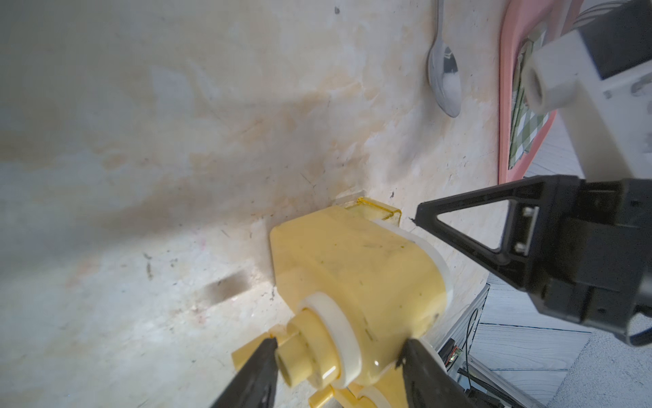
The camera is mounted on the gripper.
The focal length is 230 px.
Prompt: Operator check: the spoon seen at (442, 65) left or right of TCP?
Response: Right

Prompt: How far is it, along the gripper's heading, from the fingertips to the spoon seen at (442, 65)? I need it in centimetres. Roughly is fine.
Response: About 14 centimeters

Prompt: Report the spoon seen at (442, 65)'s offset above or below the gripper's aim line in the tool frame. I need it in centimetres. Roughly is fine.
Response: 10 centimeters up

